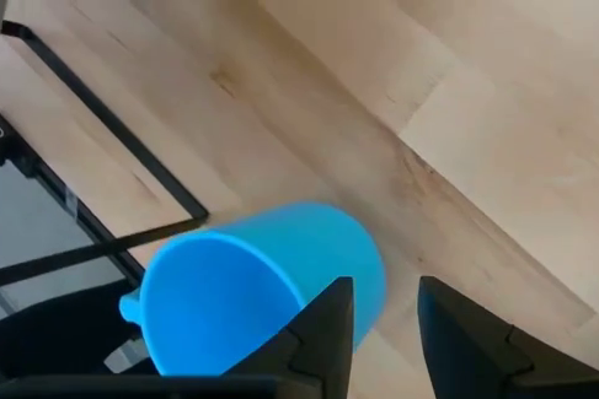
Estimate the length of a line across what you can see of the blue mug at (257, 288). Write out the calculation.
Physical size ~ 12.9 cm
Opposite edges: (119, 310), (384, 268)
Size in the image = sqrt((384 - 119)**2 + (310 - 268)**2) = 268 px
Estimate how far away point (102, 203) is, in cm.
29.1
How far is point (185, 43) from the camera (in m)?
0.236
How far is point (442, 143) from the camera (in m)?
0.194
